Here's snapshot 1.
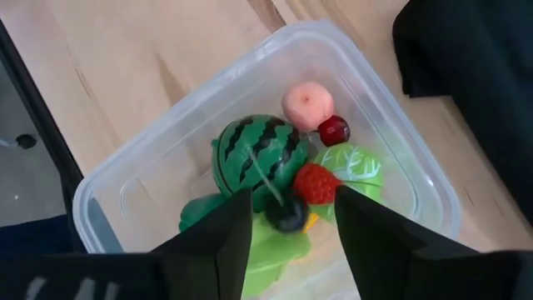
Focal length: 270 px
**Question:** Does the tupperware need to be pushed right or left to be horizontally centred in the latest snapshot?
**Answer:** right

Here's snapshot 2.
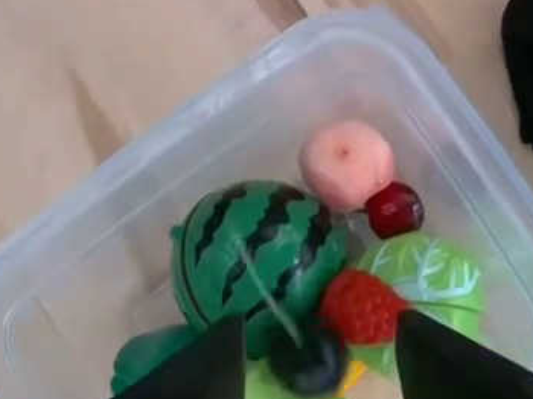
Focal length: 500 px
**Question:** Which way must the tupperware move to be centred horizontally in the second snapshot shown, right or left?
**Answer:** right

